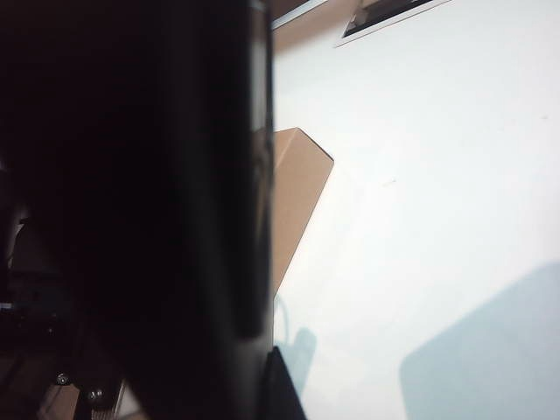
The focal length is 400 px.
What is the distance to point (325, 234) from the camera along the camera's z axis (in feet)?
1.328

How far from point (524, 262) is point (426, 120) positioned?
0.181 metres

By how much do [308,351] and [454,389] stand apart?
0.412 feet

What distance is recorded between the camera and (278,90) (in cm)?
67.9

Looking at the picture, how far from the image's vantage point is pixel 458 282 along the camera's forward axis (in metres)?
0.284

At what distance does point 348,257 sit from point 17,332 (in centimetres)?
25.7

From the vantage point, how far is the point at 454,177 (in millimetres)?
334

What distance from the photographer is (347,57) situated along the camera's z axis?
0.574 m

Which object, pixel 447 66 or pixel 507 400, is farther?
pixel 447 66

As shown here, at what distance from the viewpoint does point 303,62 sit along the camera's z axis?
2.203 feet

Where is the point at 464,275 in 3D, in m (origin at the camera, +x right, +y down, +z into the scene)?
(0.127, 0.047, 0.283)

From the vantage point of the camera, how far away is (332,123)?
50.7 cm

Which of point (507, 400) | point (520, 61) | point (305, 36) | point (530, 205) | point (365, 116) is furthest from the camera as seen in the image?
point (305, 36)

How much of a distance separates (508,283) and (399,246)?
91 millimetres

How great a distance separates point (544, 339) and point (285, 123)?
0.443 meters

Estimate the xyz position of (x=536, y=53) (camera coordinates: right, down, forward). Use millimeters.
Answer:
(218, -134, 345)

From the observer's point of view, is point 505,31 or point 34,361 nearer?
point 34,361

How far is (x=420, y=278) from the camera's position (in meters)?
0.305

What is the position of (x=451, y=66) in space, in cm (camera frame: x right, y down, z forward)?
(17.2, -14.6, 41.1)

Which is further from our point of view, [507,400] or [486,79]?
[486,79]

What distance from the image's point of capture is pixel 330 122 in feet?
1.679

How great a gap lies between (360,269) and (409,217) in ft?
0.202

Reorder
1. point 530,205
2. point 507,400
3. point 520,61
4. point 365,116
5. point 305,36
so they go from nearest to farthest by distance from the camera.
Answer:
point 507,400 < point 530,205 < point 520,61 < point 365,116 < point 305,36
